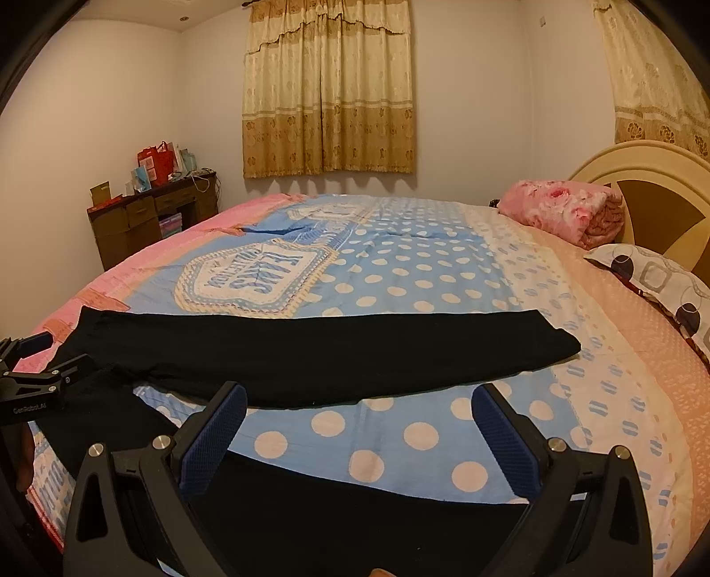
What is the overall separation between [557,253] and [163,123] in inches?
124.63

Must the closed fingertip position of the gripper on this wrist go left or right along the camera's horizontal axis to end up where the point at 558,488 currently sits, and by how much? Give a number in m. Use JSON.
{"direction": "right", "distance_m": 0.049}

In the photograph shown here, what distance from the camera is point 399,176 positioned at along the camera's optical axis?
200.7 cm

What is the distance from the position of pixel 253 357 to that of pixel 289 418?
10.3 centimetres

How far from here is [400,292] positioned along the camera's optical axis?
0.442 meters

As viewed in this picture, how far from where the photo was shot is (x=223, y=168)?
2130mm

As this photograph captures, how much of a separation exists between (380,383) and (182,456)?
231 millimetres

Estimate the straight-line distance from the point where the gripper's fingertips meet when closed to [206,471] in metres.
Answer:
0.082

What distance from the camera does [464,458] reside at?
0.196 meters

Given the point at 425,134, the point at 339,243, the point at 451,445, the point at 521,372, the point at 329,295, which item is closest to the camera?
the point at 451,445

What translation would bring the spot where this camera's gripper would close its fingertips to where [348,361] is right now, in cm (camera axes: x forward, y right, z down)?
(17.7, -1.1, 2.7)

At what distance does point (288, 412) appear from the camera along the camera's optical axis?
9.75 inches

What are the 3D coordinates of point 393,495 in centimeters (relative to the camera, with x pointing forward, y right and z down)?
(16.8, 2.7, 14.2)

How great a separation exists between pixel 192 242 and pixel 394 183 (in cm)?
178.1

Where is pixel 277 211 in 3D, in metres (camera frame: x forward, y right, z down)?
(0.996, -0.317, -0.371)

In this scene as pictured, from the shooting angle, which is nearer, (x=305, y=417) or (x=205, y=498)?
(x=205, y=498)

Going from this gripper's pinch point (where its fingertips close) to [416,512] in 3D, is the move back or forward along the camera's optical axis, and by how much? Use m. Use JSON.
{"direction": "forward", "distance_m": 0.026}

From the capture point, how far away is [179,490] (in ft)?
0.150

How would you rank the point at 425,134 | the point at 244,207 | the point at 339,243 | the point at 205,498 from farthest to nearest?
the point at 425,134, the point at 244,207, the point at 339,243, the point at 205,498

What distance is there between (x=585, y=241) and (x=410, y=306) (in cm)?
84.1

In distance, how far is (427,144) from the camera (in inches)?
72.05

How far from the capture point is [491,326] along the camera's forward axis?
1.172 feet

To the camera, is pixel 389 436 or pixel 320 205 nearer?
pixel 389 436

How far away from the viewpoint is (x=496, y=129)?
5.366ft

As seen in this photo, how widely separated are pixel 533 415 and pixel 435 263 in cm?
38.3

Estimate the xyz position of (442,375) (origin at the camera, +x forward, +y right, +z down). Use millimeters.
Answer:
(281, 92, 76)
